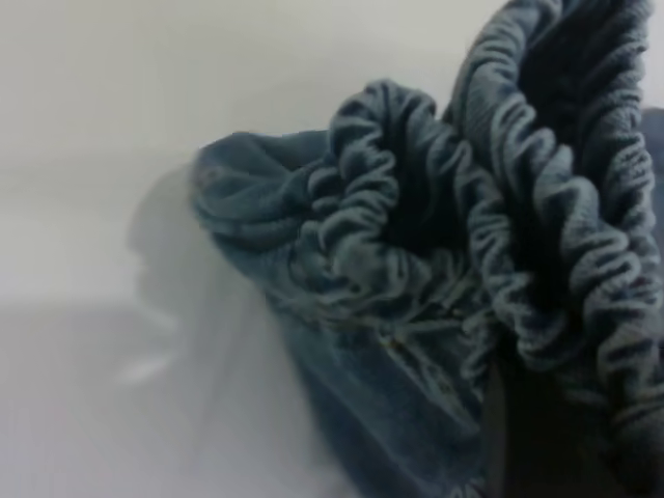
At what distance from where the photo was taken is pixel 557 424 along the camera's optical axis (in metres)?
0.10

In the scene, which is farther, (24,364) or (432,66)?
(432,66)

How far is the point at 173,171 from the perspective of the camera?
264 millimetres

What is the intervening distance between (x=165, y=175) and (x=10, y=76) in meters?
0.07

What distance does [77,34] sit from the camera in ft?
0.86

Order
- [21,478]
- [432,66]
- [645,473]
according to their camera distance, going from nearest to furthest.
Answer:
[645,473] < [21,478] < [432,66]

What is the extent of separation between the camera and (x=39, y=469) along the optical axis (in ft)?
0.76

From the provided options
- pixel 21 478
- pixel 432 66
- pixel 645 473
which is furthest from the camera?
pixel 432 66

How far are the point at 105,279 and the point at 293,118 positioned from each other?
0.11 metres

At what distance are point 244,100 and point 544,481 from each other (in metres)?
0.24

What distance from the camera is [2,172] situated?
0.24m

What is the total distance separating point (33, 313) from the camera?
23.6 centimetres

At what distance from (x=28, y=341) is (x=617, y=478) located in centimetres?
20.2

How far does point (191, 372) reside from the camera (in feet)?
0.82

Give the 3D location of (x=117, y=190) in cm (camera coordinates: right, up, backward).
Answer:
(-8.8, 2.6, -25.5)

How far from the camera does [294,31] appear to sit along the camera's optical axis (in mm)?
311

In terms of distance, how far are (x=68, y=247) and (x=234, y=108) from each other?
9.2 centimetres

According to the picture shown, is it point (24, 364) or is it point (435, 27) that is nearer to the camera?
point (24, 364)

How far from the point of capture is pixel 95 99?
0.26 meters

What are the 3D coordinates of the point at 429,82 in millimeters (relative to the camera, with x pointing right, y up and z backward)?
(46, 89, -324)

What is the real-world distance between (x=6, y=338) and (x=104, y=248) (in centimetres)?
4.7

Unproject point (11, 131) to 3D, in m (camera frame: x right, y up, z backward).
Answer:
(-0.126, 0.049, -0.248)

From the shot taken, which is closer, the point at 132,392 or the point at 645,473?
the point at 645,473
